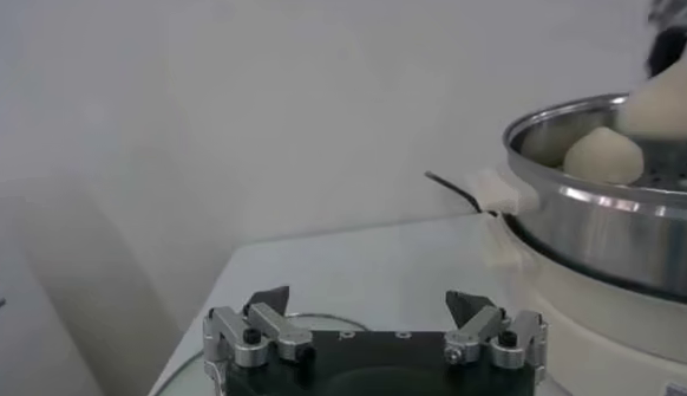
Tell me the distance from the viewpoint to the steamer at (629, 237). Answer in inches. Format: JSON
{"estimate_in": 9.7}

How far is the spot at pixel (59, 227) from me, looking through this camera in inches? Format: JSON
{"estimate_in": 29.6}

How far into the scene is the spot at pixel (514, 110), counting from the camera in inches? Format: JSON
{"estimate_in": 25.2}

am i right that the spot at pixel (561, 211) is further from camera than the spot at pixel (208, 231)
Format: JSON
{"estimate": false}

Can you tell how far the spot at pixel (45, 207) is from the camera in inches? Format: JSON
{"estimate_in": 29.0}

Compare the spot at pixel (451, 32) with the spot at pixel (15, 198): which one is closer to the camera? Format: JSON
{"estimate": "spot at pixel (451, 32)"}

